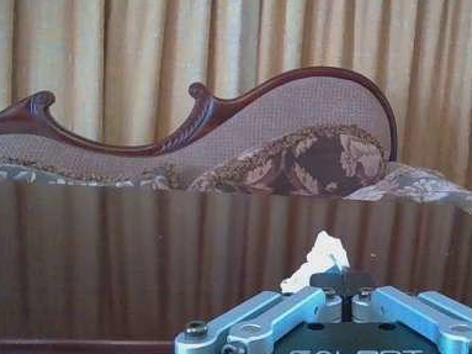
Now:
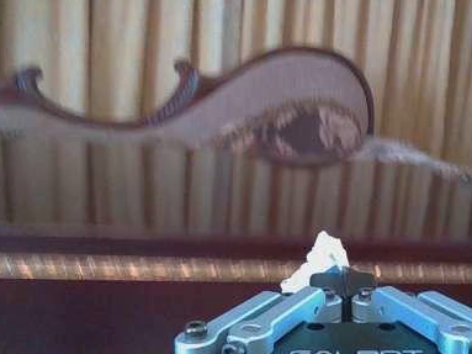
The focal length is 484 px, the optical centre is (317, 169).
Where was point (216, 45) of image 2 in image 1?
[232, 67]
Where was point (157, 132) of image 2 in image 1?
[171, 158]
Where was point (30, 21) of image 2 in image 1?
[44, 44]
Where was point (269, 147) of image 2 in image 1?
[287, 176]
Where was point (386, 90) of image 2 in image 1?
[408, 113]
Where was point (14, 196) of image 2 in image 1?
out of view
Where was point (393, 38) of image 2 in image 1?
[415, 59]
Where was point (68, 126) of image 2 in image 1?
[79, 153]
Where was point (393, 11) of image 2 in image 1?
[415, 31]
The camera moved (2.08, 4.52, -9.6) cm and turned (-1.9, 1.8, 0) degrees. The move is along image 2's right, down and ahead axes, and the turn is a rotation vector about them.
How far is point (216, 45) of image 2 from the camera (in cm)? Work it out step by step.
Match in image 1: (232, 67)
Lens distortion: small
With the camera's turn undone = (232, 67) rotated by (1.9, -1.8, 0) degrees = (216, 49)
Parallax in y = 49 − 45 = 4 px, too small to triangulate
Depth by eye ≈ 240.1 cm
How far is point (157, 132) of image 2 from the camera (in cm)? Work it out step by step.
Match in image 1: (171, 158)
Lens distortion: small
With the camera's turn undone = (171, 158) rotated by (1.9, -1.8, 0) degrees = (154, 142)
Parallax in y = 142 − 132 = 10 px
Pixels from centre = 142 − 169 = -27 px
Depth = (focal length × move down − pixels from centre × move ahead) ÷ parallax = (484 × 4.52 − (-27) × (-9.6)) ÷ 10 = (2187.68 − 259.2) ÷ 10 = 1928.48 ÷ 10 = 192.8 cm
